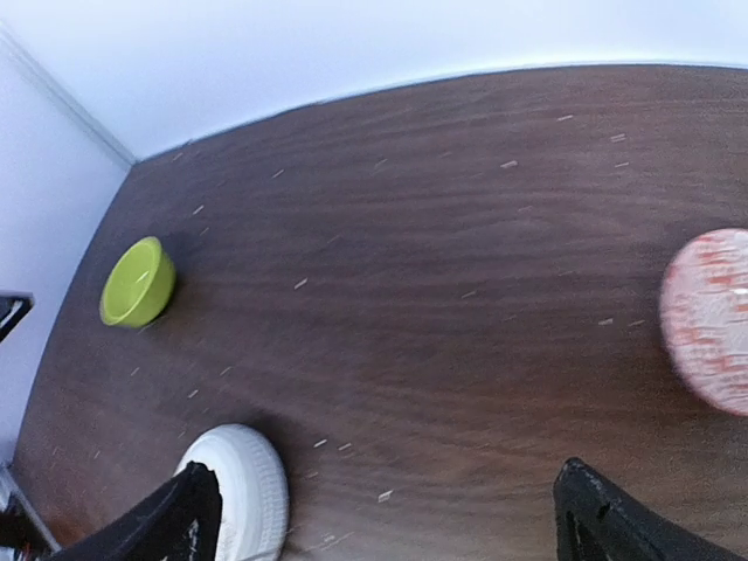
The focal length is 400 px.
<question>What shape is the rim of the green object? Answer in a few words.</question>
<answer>Round, like a circle</answer>
<question>What depth does the camera see the spot seen at <710, 317> at, in inches?</question>
<answer>Approximately 8.0in.</answer>
<question>In which direction and by how much should the end effector translate sideways to align with the spot seen at <710, 317>, in inches?</question>
<answer>8.7in to the right.</answer>
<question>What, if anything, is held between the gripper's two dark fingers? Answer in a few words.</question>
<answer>Nothing</answer>
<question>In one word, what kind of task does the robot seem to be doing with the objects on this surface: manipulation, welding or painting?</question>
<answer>Manipulation</answer>
